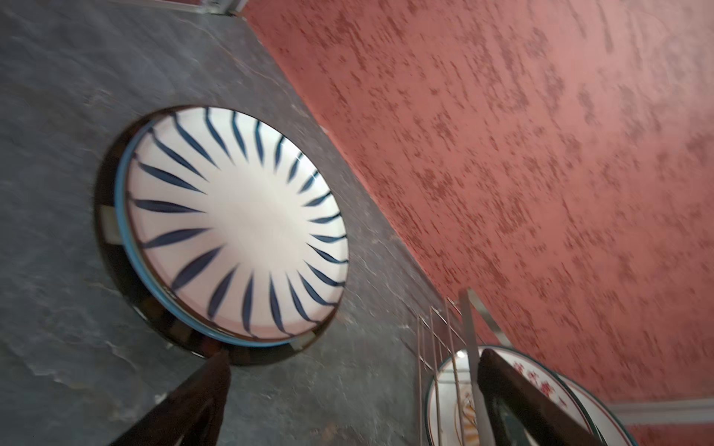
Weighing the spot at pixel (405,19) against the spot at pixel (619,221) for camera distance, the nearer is the spot at pixel (405,19).
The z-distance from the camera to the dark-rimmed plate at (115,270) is 0.138 m.
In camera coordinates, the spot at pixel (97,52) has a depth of 0.202 m.
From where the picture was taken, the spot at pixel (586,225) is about 0.441 m away.
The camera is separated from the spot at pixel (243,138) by 0.250 m.
